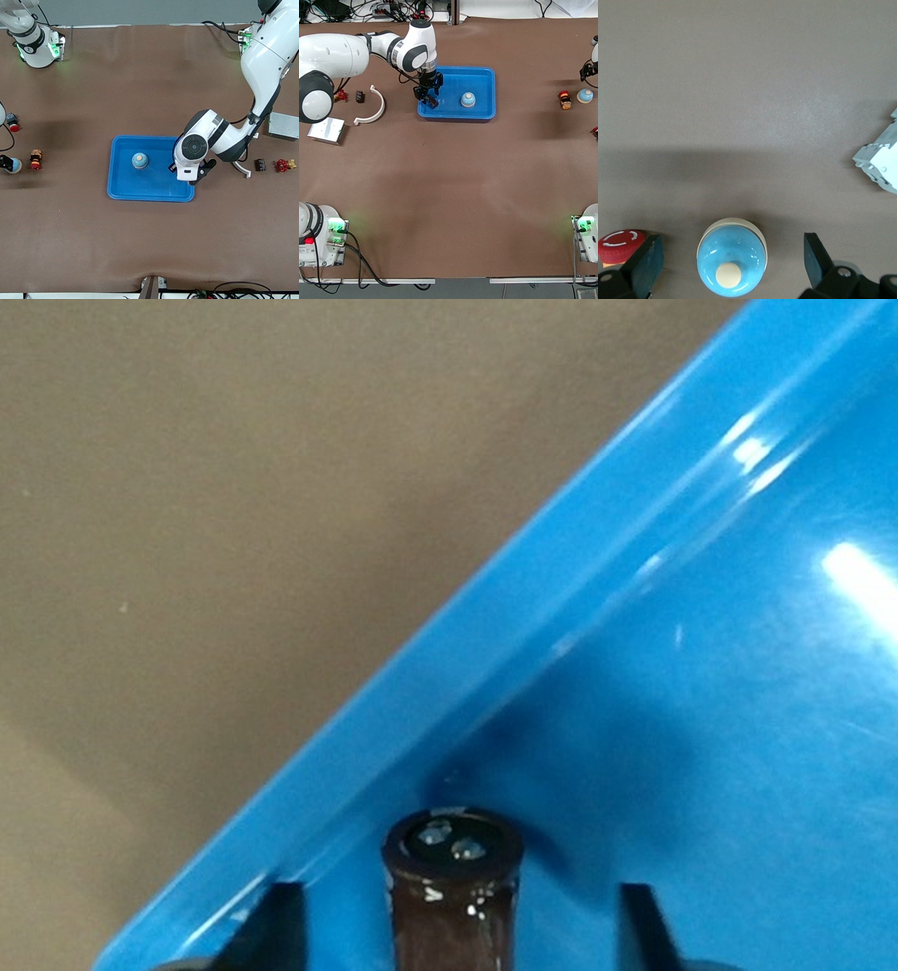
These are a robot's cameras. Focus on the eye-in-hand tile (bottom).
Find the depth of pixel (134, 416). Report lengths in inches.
6.1 inches
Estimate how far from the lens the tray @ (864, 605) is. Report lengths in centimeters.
12.9 centimeters
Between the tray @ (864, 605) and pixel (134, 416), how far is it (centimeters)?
15.3 centimeters
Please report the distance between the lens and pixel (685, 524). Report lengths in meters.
0.133 meters
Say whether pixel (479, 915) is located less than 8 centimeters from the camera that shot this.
no
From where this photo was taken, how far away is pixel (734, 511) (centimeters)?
13.1 centimeters
